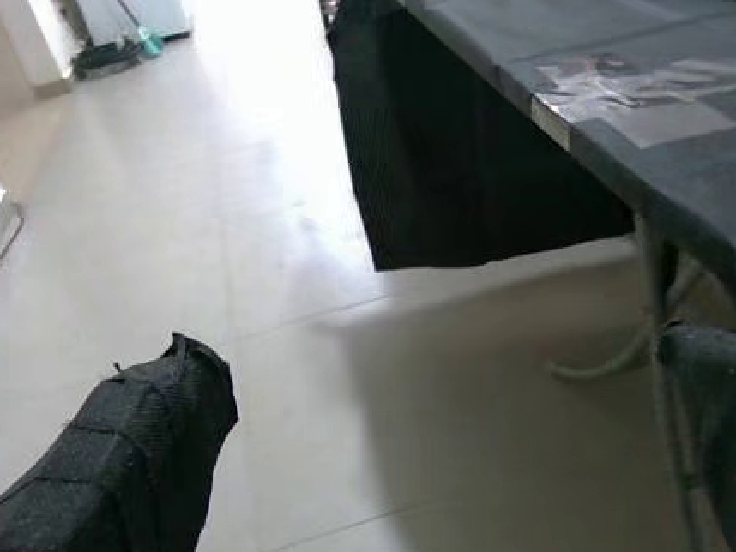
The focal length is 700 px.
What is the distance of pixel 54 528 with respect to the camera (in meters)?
0.063

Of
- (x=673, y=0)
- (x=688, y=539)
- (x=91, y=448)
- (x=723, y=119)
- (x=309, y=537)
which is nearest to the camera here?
(x=91, y=448)

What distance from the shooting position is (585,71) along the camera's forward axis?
0.449 metres

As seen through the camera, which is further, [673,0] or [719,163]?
[673,0]

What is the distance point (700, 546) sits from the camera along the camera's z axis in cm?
80.8

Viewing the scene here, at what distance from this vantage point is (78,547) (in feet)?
0.208

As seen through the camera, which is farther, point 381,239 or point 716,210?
point 381,239

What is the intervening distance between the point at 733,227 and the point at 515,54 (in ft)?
0.911

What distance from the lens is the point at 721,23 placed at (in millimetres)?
482

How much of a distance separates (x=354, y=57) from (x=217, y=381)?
98.0 centimetres

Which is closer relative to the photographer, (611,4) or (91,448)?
(91,448)

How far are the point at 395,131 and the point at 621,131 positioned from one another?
72.9 centimetres

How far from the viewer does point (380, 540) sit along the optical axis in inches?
39.34

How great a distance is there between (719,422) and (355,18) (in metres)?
0.980

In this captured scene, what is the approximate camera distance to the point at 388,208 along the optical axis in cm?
115.9

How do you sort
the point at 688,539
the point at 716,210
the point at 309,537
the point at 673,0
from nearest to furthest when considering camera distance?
the point at 716,210 < the point at 673,0 < the point at 688,539 < the point at 309,537

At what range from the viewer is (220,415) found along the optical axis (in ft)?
0.322

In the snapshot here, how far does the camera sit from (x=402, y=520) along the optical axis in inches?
40.10

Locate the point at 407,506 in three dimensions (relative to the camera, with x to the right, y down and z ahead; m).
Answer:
(0.060, 0.351, 1.038)

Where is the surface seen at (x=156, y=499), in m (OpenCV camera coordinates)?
(-0.024, 0.025, 0.078)

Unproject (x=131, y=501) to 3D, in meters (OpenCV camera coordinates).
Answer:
(-0.024, 0.023, 0.072)

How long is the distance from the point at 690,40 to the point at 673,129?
0.151 meters
